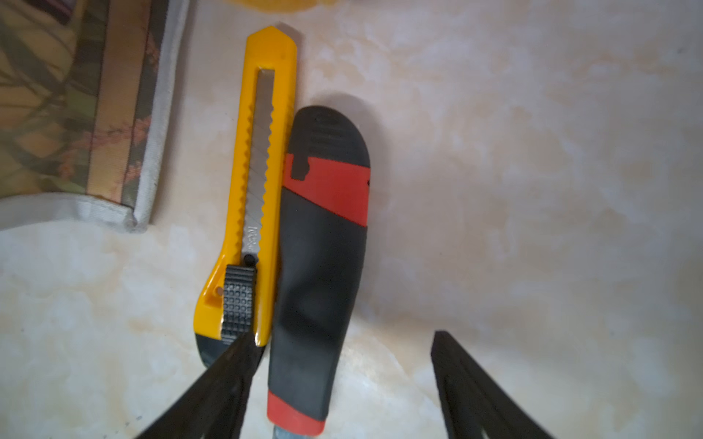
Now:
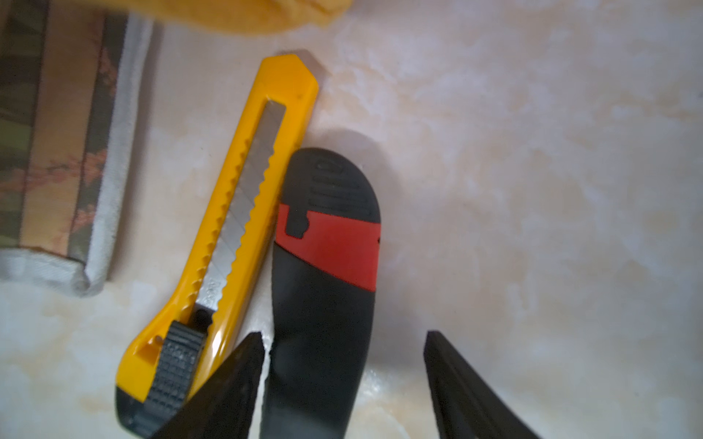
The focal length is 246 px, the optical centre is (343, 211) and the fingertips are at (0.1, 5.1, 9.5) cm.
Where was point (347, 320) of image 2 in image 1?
[341, 250]
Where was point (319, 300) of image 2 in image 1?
[319, 233]
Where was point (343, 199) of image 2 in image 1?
[337, 146]
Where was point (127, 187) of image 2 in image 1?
[166, 146]
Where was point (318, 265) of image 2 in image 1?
[317, 203]
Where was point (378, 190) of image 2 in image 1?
[372, 145]
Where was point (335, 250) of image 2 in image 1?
[331, 189]
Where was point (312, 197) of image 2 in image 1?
[312, 145]
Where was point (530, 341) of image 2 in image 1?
[510, 283]
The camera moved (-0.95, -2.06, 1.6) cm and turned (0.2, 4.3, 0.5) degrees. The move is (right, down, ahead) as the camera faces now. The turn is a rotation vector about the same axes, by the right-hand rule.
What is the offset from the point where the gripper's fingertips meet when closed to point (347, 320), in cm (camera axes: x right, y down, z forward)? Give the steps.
Same point in image 1: (341, 250)
Lens distortion: small
Without the rotation = (341, 250) rotated by (-0.2, -4.3, -0.5) degrees = (323, 251)
Shift in y = 251 - 320 = -69 px
Pixels from centre = 251 - 211 = 40 px
Depth = (focal length * move down - pixels from centre * move ahead) / shift = (246 * (-2.06) - 40 * 1.6) / (-69) = (-506.76 - 64) / (-69) = -570.76 / (-69) = 8.3 cm
Right of the camera ~ 0.1 cm
Down from the camera ~ 3.4 cm
Offset = (right, down, depth) - fingertips = (0.1, 3.4, 8.3) - (0.1, 5.1, 9.5) = (0.0, -1.7, -1.2) cm
Between the fingers? no
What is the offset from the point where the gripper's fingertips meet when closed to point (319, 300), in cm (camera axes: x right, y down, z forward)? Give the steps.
Same point in image 1: (319, 233)
Lens distortion: small
Without the rotation = (319, 233) rotated by (-0.2, -4.3, -0.5) degrees = (300, 234)
Shift in y = 234 - 300 = -66 px
Pixels from centre = 234 - 211 = 23 px
Depth = (focal length * move down - pixels from centre * move ahead) / shift = (246 * (-2.06) - 23 * 1.6) / (-66) = (-506.76 - 36.8) / (-66) = -543.56 / (-66) = 8.2 cm
Right of the camera ~ -0.8 cm
Down from the camera ~ 2.8 cm
Offset = (right, down, depth) - fingertips = (-0.8, 2.8, 8.2) - (0.1, 5.1, 9.5) = (-0.9, -2.3, -1.3) cm
Between the fingers? no
